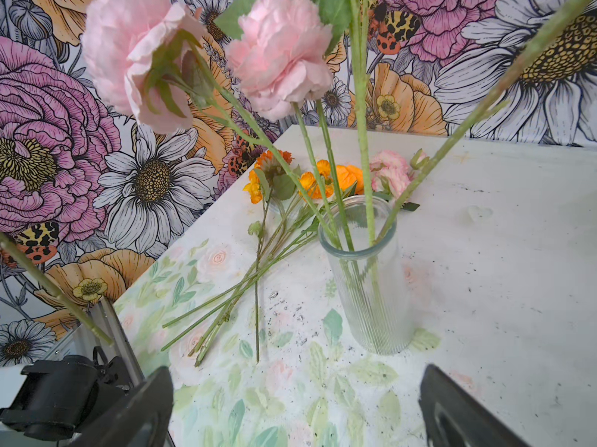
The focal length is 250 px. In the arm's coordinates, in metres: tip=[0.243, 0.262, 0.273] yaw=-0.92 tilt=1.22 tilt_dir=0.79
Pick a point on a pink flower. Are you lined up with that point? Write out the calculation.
Pink flower: pixel (277, 62)
Going straight down, the gripper lands at: (379, 442)
Gap right in the image ≈ 0.011 m (as if seen from straight overhead; perspective puts the point's pixel left of the landing spot)
Gap up in the image ≈ 0.158 m
Image right, in the arm's axes = (cos(yaw), sin(yaw)) = (cos(-0.92), sin(-0.92)) = (0.606, -0.796)
Image up, in the arm's axes = (-sin(yaw), cos(yaw)) = (0.796, 0.606)
Move = gap right * image right + gap up * image up = 0.011 * (0.606, -0.796) + 0.158 * (0.796, 0.606) = (0.132, 0.087) m
New position = tip + move = (0.243, 0.262) + (0.132, 0.087) = (0.375, 0.349) m
Distance to move = sqrt(0.132^2 + 0.087^2) = 0.158 m
Lined up (within 0.02 m)? 0.158 >= 0.02, so no
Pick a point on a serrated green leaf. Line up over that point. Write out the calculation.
Serrated green leaf: pixel (227, 17)
Going straight down, the gripper lands at: (379, 442)
Gap right in the image ≈ -0.019 m
Gap up in the image ≈ 0.204 m
Image right, in the arm's axes = (cos(yaw), sin(yaw)) = (cos(-0.92), sin(-0.92)) = (0.606, -0.796)
Image up, in the arm's axes = (-sin(yaw), cos(yaw)) = (0.796, 0.606)
Move = gap right * image right + gap up * image up = -0.019 * (0.606, -0.796) + 0.204 * (0.796, 0.606) = (0.151, 0.139) m
New position = tip + move = (0.243, 0.262) + (0.151, 0.139) = (0.394, 0.401) m
Distance to move = sqrt(0.151^2 + 0.139^2) = 0.205 m
Lined up to begin with (within 0.02 m)? 0.205 >= 0.02, so no
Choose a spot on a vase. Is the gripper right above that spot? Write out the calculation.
Vase: pixel (366, 267)
Going straight down, the gripper lands at: (379, 442)
Gap right in the image ≈ 0.032 m (as if seen from straight overhead; perspective puts the point's pixel left of the landing spot)
Gap up in the image ≈ 0.096 m
Image right, in the arm's axes = (cos(yaw), sin(yaw)) = (cos(-0.92), sin(-0.92)) = (0.606, -0.796)
Image up, in the arm's axes = (-sin(yaw), cos(yaw)) = (0.796, 0.606)
Move = gap right * image right + gap up * image up = 0.032 * (0.606, -0.796) + 0.096 * (0.796, 0.606) = (0.096, 0.033) m
New position = tip + move = (0.243, 0.262) + (0.096, 0.033) = (0.339, 0.295) m
Distance to move = sqrt(0.096^2 + 0.033^2) = 0.102 m
Lined up (within 0.02 m)? 0.102 >= 0.02, so no
